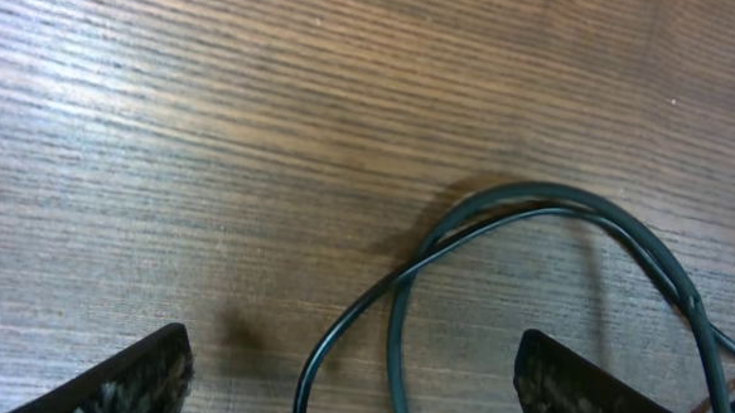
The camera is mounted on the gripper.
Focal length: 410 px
Report the depth value at the spot at pixel 521,136. Answer in a sentence. The camera is separated from the spot at pixel 521,136 by 123 mm.
Is distance camera to the spot at pixel 419,164 smaller than 150 mm? Yep.
Could you estimate how far the spot at pixel 54,127 is from the camera? Answer in a sentence. The camera is separated from the spot at pixel 54,127 by 101 mm.
Can you tell if the spot at pixel 256,195 is more than 200 mm away from the camera? Nope.
Tell me how far into the scene the spot at pixel 28,173 sits, measured from the camera. Answer in a sentence. In camera coordinates, the spot at pixel 28,173 has a depth of 101 mm.
Can you estimate how far the spot at pixel 354,407 is from the spot at pixel 28,173? Answer in a sentence. Going straight from the spot at pixel 28,173 to the spot at pixel 354,407 covers 109 mm.
